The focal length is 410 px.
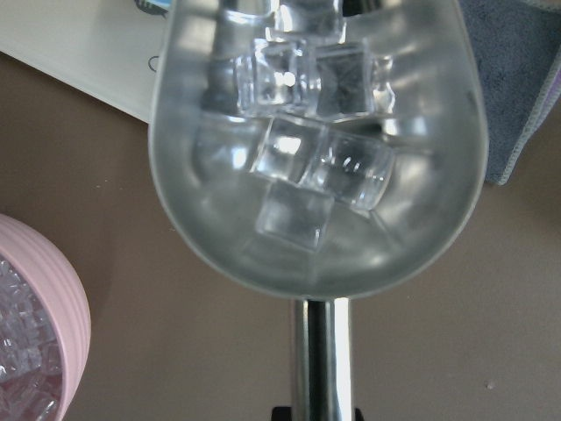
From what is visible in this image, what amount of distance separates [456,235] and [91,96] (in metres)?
0.296

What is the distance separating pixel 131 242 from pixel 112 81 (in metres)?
0.128

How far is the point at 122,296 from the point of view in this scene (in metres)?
0.346

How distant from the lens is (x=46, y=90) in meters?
0.315

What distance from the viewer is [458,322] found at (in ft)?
1.087

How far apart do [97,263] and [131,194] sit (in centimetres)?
6.9

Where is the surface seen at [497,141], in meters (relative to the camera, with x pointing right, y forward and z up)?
(0.156, 0.294, 0.049)

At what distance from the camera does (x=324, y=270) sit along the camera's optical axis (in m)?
0.170

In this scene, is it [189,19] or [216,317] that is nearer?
[189,19]

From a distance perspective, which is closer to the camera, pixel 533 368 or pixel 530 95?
pixel 530 95

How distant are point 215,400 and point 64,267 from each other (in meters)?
0.175

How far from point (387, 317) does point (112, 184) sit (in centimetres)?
24.8

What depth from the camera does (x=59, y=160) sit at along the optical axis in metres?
0.326

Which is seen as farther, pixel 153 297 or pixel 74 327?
pixel 153 297

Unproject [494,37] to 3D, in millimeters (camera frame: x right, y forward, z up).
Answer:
(148, 281, 120)

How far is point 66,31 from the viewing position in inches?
11.92

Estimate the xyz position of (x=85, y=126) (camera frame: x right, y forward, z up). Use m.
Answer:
(-0.154, 0.319, 0.065)

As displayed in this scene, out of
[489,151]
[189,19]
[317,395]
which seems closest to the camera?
[317,395]

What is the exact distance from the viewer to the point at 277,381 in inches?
13.83

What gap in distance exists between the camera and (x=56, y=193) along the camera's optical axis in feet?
1.088

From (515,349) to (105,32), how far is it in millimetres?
409

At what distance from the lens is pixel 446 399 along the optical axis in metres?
0.345

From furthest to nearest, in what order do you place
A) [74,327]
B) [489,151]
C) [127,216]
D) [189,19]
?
[127,216], [489,151], [74,327], [189,19]
